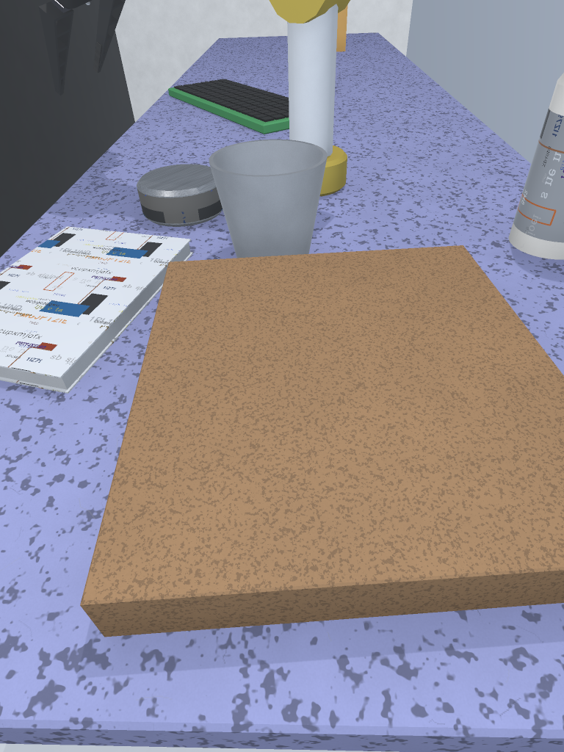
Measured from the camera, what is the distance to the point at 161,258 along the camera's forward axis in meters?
0.379

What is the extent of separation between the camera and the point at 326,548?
0.555ft

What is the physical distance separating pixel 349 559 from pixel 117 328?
231mm

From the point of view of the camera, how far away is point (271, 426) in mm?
215

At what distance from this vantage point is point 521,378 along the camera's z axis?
234 millimetres

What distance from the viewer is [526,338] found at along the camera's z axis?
257 millimetres

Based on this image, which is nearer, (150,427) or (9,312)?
(150,427)

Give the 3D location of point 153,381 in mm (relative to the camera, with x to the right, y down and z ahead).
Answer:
(-66, 3, 241)

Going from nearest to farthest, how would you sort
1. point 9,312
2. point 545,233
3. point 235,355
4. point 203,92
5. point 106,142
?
point 235,355 < point 9,312 < point 545,233 < point 203,92 < point 106,142

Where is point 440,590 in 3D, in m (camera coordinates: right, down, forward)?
(0.057, 0.077, 0.167)

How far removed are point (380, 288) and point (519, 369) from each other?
0.100m

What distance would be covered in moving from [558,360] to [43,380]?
12.53 inches

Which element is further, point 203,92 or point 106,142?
point 106,142

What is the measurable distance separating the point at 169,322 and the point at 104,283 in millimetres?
104

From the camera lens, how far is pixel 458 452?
0.657 feet

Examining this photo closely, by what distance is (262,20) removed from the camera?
214.0 cm

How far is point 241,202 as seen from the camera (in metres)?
0.340

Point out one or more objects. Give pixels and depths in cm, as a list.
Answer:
- can (179, 195): 43.3 cm
- box (333, 449): 20.4 cm
